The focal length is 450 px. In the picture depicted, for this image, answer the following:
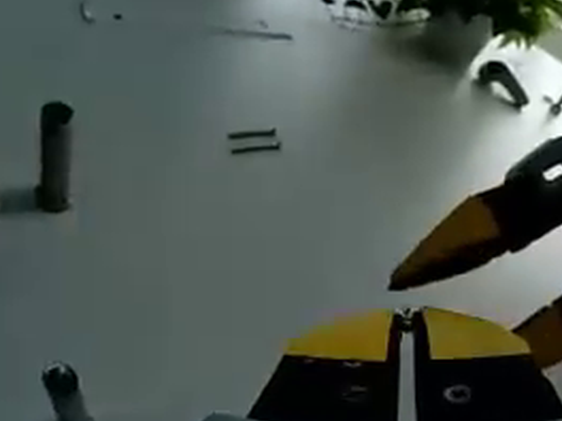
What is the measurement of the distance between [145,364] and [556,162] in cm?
21.8

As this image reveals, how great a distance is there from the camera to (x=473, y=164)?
514mm

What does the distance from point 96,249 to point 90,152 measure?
8.5 centimetres

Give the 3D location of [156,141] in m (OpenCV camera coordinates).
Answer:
(-0.098, -0.049, 0.341)

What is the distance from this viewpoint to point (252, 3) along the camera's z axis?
2.108 feet

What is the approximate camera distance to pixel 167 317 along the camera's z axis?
0.242 m

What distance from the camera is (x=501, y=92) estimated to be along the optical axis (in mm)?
830

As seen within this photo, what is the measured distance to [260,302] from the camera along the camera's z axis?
0.272m

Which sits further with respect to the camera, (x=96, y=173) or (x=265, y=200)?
(x=265, y=200)

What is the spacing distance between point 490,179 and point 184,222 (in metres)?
0.378

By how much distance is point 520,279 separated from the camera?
0.372 meters

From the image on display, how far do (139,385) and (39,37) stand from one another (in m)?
0.330

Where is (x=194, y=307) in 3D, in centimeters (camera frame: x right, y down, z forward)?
(-5.1, 5.6, 25.3)

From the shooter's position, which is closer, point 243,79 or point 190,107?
point 190,107

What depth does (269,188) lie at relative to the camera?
353mm

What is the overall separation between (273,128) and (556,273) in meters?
0.318

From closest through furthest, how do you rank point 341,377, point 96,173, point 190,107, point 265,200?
point 341,377 < point 96,173 < point 265,200 < point 190,107

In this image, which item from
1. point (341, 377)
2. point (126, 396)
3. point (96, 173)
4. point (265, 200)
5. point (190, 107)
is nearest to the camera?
point (341, 377)

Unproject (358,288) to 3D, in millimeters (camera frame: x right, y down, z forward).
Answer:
(52, 54, 307)

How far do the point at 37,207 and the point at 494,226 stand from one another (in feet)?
0.831

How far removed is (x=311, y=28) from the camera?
2.159ft

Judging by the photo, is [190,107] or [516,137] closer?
[190,107]

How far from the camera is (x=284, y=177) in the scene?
369mm
